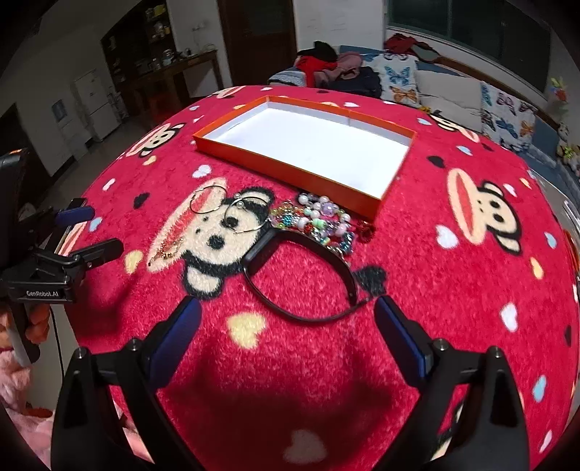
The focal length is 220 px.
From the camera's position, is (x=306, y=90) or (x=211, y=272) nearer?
(x=211, y=272)

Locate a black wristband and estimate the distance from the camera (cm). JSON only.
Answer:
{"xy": [300, 275], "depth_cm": 18.6}

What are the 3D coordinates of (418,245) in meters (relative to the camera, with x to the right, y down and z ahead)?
(0.128, 0.009, 0.197)

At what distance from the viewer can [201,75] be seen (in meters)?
2.12

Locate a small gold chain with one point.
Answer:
(168, 249)

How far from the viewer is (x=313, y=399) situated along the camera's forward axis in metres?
0.12

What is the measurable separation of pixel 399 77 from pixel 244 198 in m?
1.71

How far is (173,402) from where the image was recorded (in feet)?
0.40

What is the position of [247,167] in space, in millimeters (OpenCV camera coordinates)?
(-58, -91, 281)

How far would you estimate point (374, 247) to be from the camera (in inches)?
7.94

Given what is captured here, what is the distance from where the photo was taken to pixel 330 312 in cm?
16.4

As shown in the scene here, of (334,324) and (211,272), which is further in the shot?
(211,272)

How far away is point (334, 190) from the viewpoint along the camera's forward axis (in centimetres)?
21.5

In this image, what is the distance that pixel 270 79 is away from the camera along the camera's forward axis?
1.15 metres

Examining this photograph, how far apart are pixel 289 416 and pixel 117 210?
0.35m

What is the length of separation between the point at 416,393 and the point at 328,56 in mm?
1735

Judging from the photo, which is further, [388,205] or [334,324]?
[388,205]

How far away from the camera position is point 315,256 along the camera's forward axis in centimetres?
19.7

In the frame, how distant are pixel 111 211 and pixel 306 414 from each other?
0.37 metres

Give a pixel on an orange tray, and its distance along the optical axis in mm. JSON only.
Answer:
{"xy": [290, 168], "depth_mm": 231}
